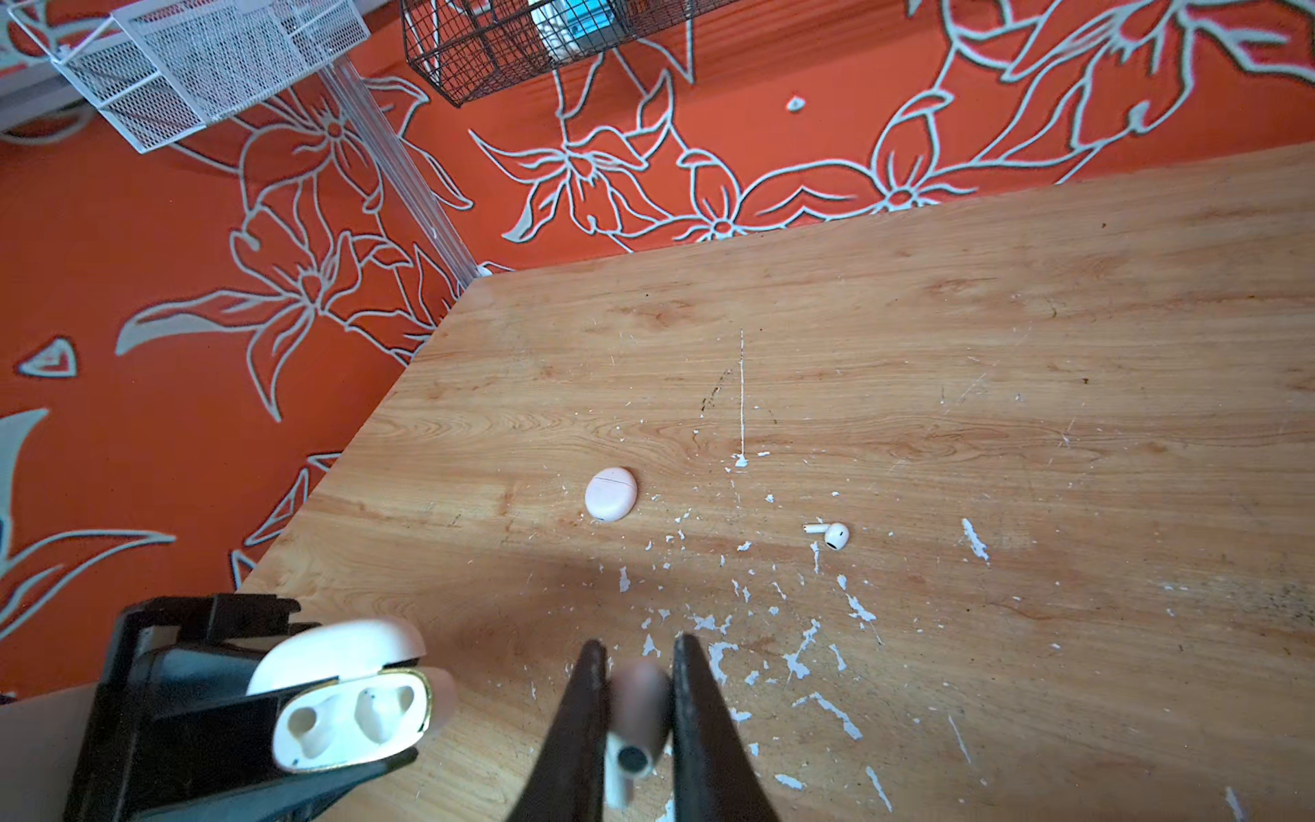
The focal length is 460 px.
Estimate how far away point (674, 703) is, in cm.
8.2
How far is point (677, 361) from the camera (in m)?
0.54
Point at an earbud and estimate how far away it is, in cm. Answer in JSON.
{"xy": [635, 741], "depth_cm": 7.5}
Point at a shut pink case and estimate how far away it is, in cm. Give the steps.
Pixel: (610, 492)
Endpoints: (584, 494), (637, 494)
Span in pixels = 637 − 584 = 53 px
True span ≈ 5.0 cm
Depth = focal length × true span / span in pixels = 460 × 5.0 / 53 = 43.4 cm
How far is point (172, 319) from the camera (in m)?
0.54
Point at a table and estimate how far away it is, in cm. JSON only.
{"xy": [996, 355], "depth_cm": 40.1}
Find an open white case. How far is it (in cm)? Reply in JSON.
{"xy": [353, 720], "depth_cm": 15.1}
